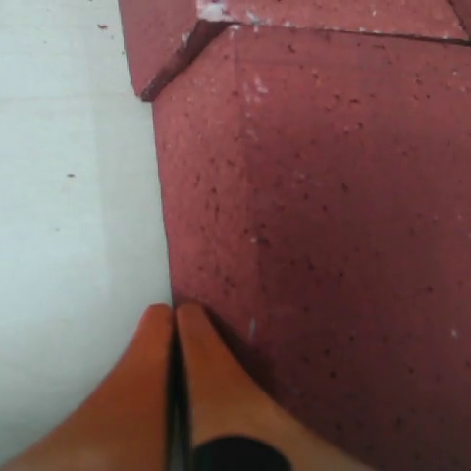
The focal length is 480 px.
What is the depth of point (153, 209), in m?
0.14
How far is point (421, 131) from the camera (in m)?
0.12
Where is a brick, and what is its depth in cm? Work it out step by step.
Location: (323, 152)
Endpoints: (319, 31), (319, 431)
Size in the image = 431 - 31 = 400 px
Actual size ≈ 8.5 cm
Distance = focal length · actual size / size in the image = 480 · 8.5 / 400 = 10.2 cm
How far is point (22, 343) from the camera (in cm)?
12.3
